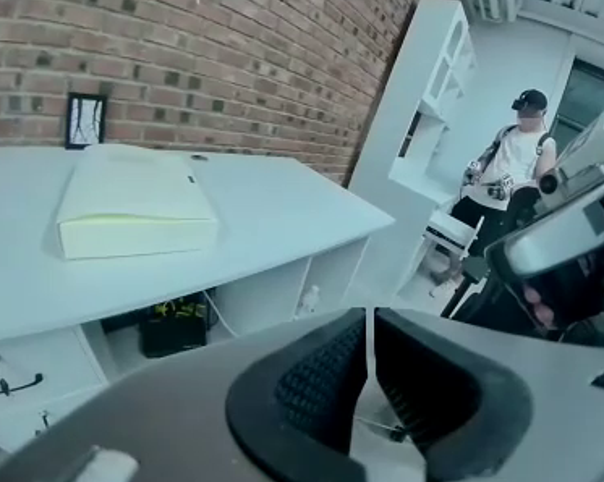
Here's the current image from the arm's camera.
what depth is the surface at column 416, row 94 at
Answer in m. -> 1.109 m
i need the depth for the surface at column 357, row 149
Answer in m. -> 1.521 m
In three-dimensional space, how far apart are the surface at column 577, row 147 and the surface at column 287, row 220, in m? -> 0.569 m
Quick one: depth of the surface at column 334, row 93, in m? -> 1.103 m
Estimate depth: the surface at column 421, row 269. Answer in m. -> 2.007 m
